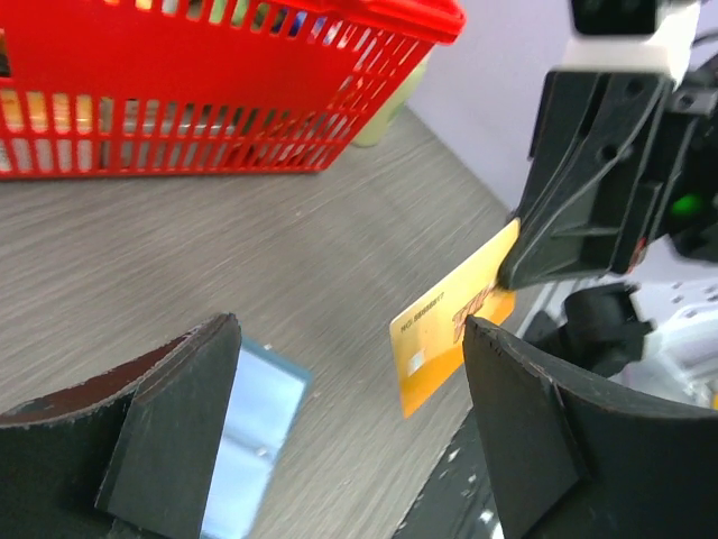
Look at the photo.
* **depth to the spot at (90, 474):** 64 mm
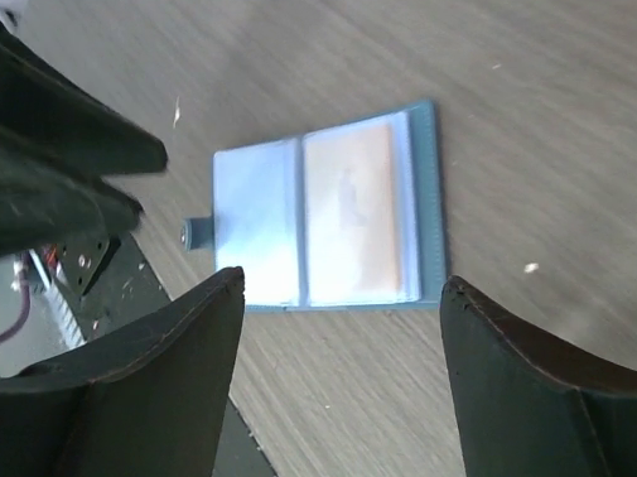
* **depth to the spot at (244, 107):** 329 mm
